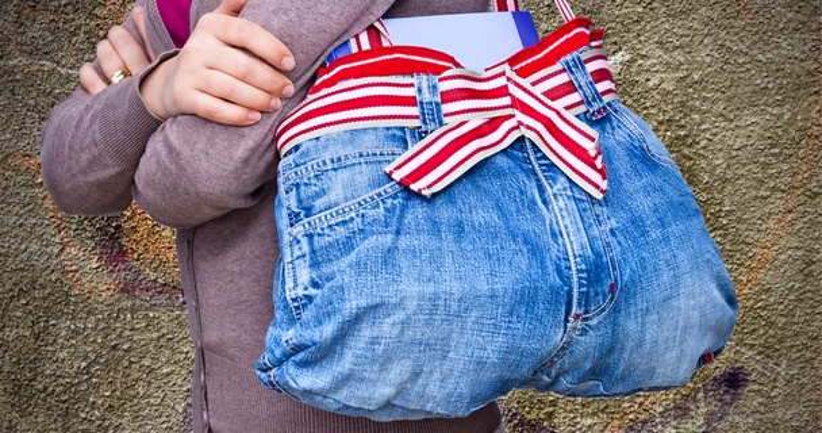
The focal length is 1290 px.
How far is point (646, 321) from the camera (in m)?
1.050
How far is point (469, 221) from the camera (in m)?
1.002
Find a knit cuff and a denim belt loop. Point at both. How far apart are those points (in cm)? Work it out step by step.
Knit cuff: at (127, 118), depth ≈ 113.6 cm
Denim belt loop: at (584, 85), depth ≈ 109.1 cm
Difference across the image ≈ 39.7 cm
Depth difference = 113.6 - 109.1 = 4.5 cm
Total distance = sqrt(difference across the image^2 + depth difference^2) = sqrt(39.7^2 + 4.5^2) = 40.0 cm
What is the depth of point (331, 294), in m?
0.970
